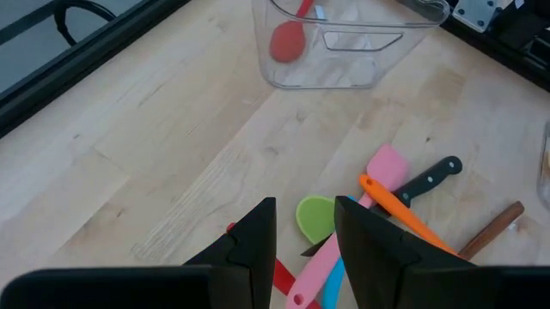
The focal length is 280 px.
Viewed upside down, would the orange spatula at pixel (400, 210) look lower in the photo than the pink spatula at pixel (388, 163)? No
Tapping the orange spatula at pixel (400, 210) on its left side as the camera sees it: will that move the orange spatula at pixel (400, 210) away from the green spoon at pixel (315, 217)? Yes
Measuring how far the green spoon at pixel (315, 217) is from the orange spatula at pixel (400, 210), with the tape's end hooked on the orange spatula at pixel (400, 210), which way does the tape run across the photo: left or right? Left
To remove the black-handled knife at pixel (430, 178) from the shot by discarding one half, left or right, which half goes? Right
Sweeping your gaze up the frame from its lower edge, which would you notice first, the orange spatula at pixel (400, 210) or the pink spatula at pixel (388, 163)? The orange spatula
